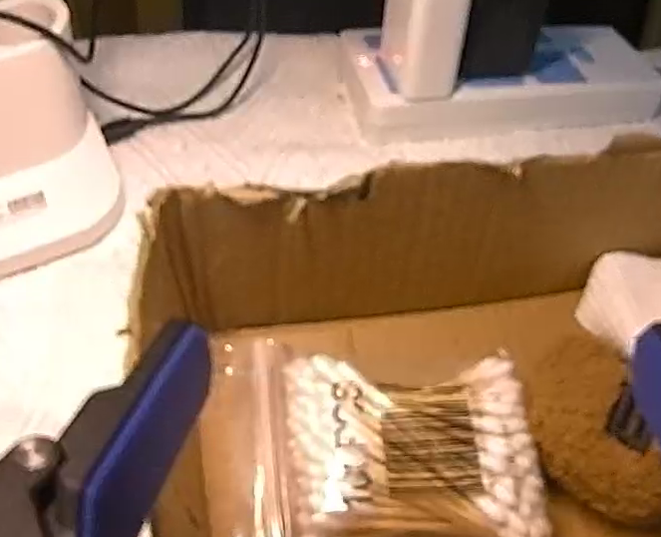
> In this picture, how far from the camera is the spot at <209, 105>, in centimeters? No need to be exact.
From the viewpoint of this photo, the spot at <209, 105> is 30 cm away.
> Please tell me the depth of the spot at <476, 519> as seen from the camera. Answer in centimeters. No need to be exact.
Seen from the camera, the spot at <476, 519> lies at a depth of 15 cm.
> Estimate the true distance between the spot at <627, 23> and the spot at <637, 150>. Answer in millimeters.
The spot at <637, 150> lies at a distance from the spot at <627, 23> of about 893 mm.
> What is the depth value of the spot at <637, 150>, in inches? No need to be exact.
The range from the camera to the spot at <637, 150> is 8 in.
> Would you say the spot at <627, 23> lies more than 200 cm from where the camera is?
no
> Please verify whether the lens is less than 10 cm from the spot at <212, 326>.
no
